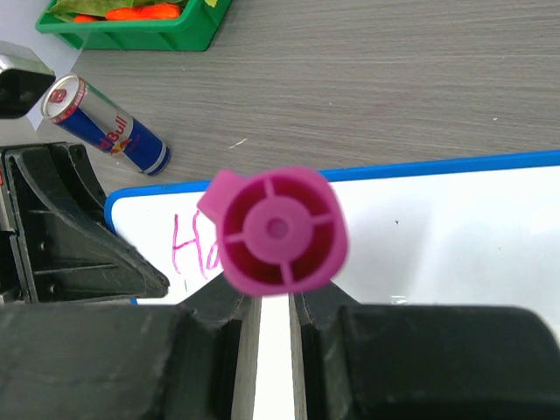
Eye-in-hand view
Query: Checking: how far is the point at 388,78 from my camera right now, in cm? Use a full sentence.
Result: The camera is separated from the point at 388,78 by 34.4 cm.
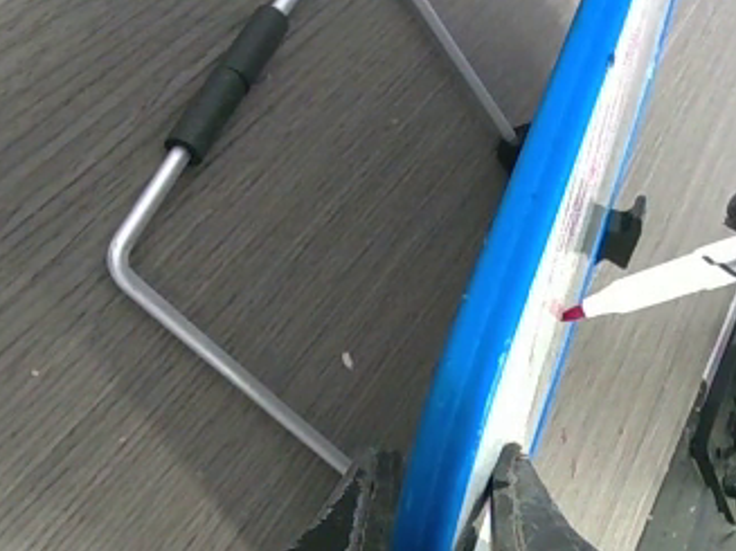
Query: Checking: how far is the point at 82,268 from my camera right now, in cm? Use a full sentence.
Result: The camera is separated from the point at 82,268 by 20.7 cm.
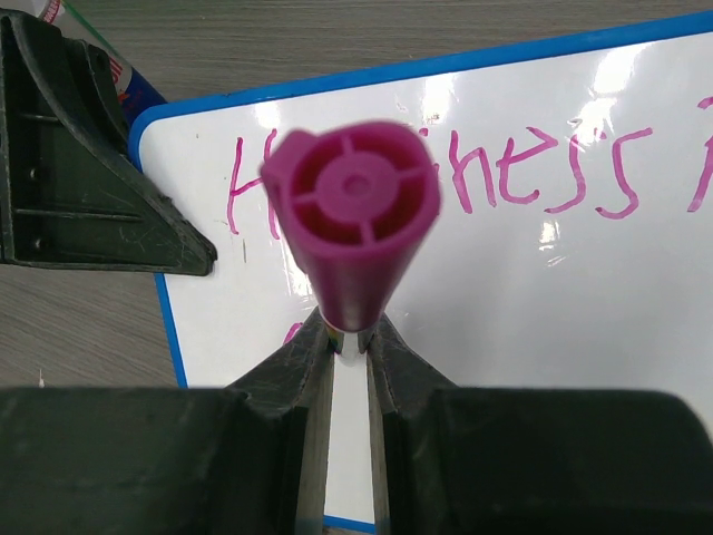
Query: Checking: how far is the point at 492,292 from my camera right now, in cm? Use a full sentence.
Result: The camera is separated from the point at 492,292 by 16.5 cm.
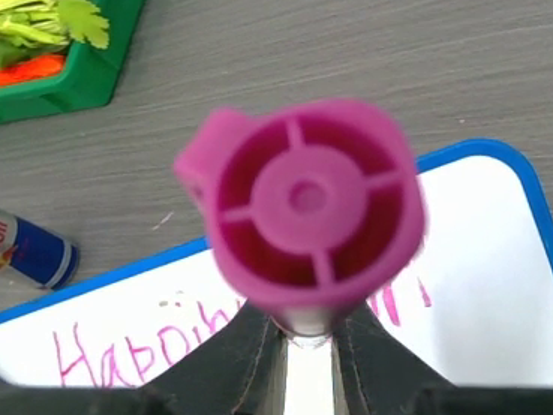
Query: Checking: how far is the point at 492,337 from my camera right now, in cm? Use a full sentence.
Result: The camera is separated from the point at 492,337 by 21.5 cm.
